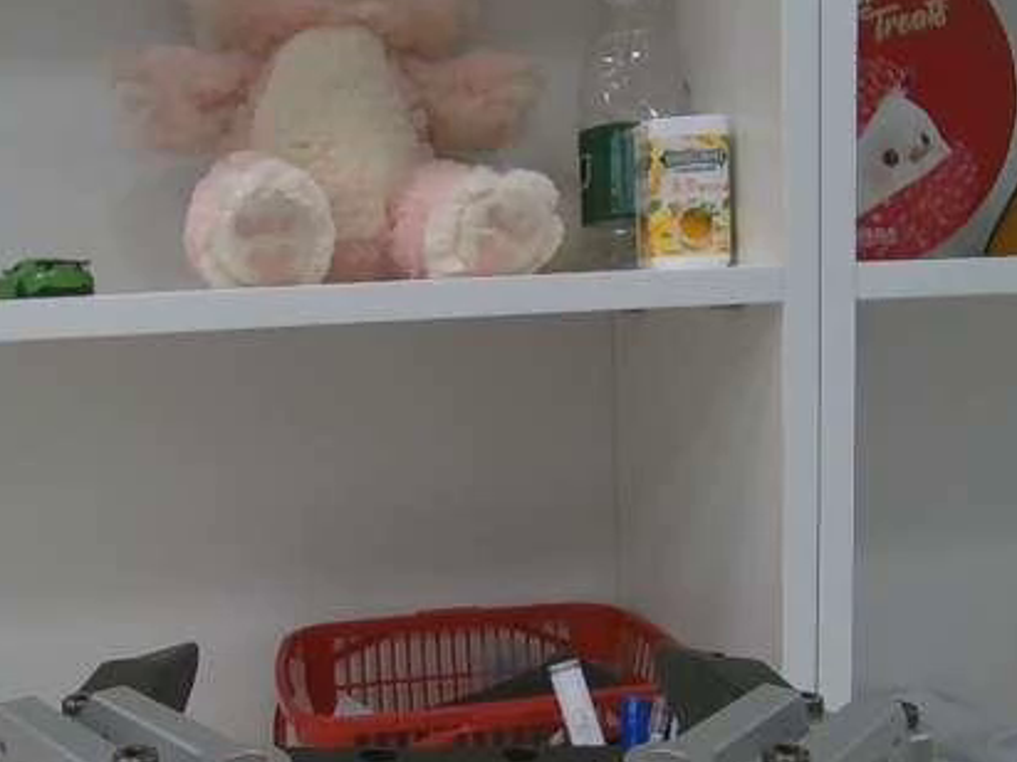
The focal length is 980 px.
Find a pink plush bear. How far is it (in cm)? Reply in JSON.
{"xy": [332, 90], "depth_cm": 55.5}
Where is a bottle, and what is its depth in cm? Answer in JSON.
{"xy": [634, 85], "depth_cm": 55.0}
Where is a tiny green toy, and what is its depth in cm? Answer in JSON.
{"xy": [30, 278], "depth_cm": 50.6}
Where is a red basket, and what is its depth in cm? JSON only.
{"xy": [404, 666], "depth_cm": 71.2}
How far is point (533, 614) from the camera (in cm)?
72.0
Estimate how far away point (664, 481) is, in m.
0.636
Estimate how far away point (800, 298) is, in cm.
47.5
